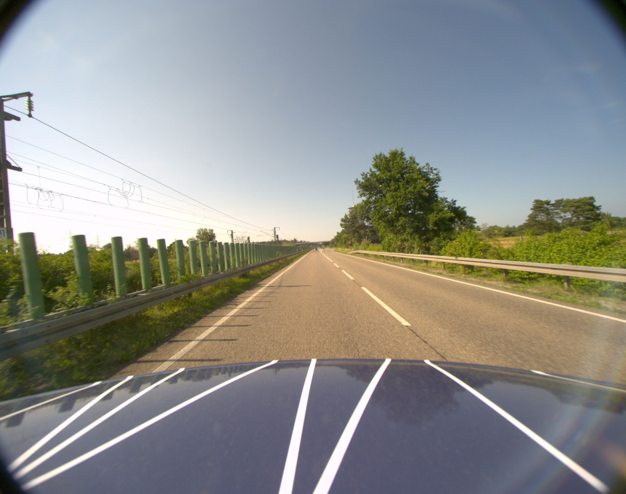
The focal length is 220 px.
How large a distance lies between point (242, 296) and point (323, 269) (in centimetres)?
907

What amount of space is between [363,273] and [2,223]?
15959 mm

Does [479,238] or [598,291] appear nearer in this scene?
[598,291]

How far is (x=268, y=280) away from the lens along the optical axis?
454 inches

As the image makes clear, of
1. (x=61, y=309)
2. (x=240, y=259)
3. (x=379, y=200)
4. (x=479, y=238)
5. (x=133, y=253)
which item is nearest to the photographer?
(x=61, y=309)

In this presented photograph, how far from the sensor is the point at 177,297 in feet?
18.6

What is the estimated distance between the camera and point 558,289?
645 cm

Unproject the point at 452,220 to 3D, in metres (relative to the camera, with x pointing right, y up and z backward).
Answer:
(13.78, 2.86, -21.83)

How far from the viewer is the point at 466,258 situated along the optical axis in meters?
10.4

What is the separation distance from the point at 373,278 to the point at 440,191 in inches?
659

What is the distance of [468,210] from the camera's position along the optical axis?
68.2ft

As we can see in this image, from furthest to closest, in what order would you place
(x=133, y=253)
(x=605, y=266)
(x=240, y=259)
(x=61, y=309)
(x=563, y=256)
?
1. (x=240, y=259)
2. (x=563, y=256)
3. (x=605, y=266)
4. (x=133, y=253)
5. (x=61, y=309)

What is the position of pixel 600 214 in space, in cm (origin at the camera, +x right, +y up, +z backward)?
(8303, 1009, -6385)

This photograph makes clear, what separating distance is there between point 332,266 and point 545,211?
90550 mm

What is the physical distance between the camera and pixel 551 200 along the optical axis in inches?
2777

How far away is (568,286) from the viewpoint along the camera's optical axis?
6.24 metres

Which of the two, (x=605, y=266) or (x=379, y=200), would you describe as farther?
(x=379, y=200)

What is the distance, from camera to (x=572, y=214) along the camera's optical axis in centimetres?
6601

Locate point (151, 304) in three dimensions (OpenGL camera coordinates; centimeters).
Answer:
(-346, -116, -467)

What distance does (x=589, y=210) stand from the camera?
211ft

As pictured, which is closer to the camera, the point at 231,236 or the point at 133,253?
the point at 133,253

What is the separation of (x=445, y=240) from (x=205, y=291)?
19304 mm

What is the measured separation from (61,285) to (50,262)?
411 centimetres
